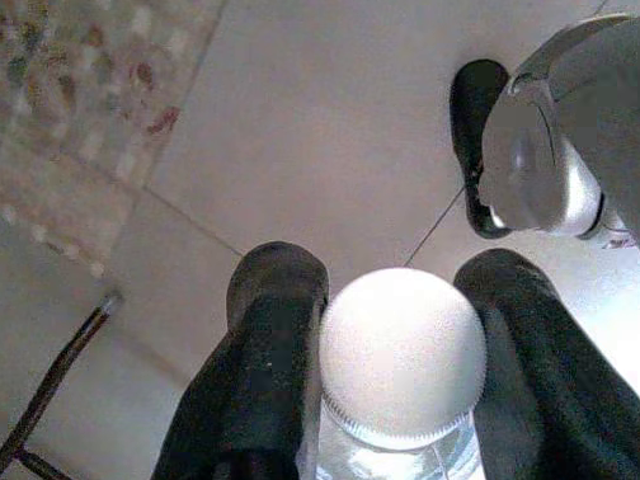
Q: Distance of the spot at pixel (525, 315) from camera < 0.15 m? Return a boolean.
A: True
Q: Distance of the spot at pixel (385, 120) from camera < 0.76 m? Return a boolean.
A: True
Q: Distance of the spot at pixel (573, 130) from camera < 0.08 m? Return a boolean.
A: False
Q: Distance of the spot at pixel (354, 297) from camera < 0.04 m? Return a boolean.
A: False
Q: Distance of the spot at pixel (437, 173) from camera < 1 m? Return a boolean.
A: True
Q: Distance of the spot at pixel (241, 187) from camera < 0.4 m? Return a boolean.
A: False
